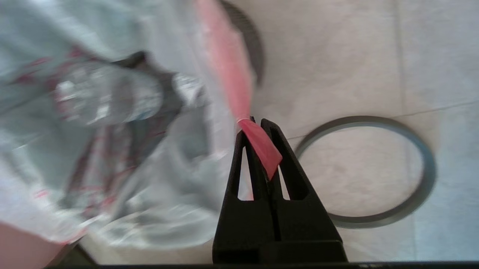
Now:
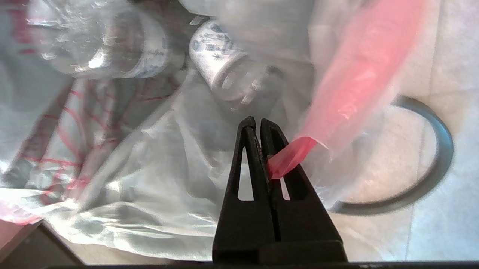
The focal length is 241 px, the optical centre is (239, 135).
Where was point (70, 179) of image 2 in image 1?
[102, 199]
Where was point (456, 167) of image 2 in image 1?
[444, 179]
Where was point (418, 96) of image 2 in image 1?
[394, 116]
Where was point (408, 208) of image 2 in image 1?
[408, 219]
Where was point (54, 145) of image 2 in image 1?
[87, 176]
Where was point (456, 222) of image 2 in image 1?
[459, 233]
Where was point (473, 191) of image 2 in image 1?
[468, 202]
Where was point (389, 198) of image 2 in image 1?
[387, 210]
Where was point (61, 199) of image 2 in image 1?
[97, 214]
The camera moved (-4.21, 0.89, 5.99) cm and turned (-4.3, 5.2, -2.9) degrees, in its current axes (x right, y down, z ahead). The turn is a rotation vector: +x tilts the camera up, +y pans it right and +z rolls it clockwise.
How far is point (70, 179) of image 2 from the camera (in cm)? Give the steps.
Match in image 1: (102, 199)
Lens distortion: small
With the camera's turn undone = (102, 199) rotated by (4.3, -5.2, 2.9) degrees = (71, 175)
Parallax in y = 175 - 179 = -4 px, too small to triangulate
Depth ≈ 17.7 cm
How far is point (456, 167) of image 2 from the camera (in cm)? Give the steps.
Match in image 1: (444, 179)
Lens distortion: small
With the camera's turn undone = (444, 179) rotated by (4.3, -5.2, 2.9) degrees = (405, 167)
Parallax in x = 405 - 456 = -51 px
Pixels from centre = 405 - 239 = 166 px
Depth = (focal length * move right - pixels from centre * move ahead) / parallax = (241 * (-4.21) - 166 * 5.99) / (-51) = (-1014.61 - 994.34) / (-51) = -2008.95 / (-51) = 39.4 cm
